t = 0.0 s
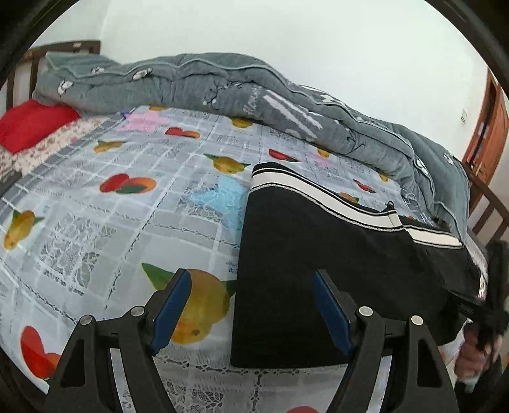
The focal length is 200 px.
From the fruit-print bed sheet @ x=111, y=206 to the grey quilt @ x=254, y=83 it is 19.7 in.
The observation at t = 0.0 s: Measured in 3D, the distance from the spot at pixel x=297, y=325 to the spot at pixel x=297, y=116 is 19.1 in.
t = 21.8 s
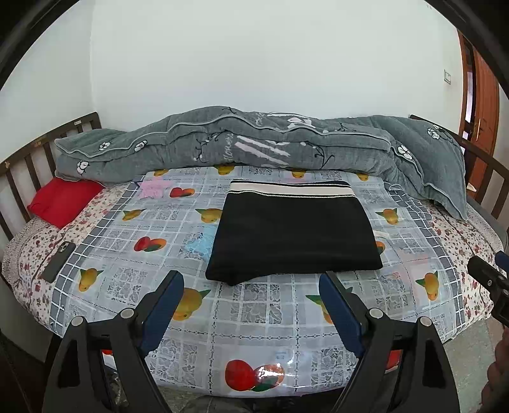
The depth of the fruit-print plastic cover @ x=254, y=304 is 11.2 in.
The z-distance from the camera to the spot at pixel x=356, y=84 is 25.6 in.
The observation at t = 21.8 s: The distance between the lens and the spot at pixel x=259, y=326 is 10.2 in.
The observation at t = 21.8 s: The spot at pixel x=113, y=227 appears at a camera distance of 17.6 in.
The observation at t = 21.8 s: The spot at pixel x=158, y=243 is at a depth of 15.6 in.
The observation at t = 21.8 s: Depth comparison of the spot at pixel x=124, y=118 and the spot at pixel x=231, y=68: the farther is the spot at pixel x=124, y=118.
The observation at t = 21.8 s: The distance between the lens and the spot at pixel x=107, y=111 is 30.9 in.
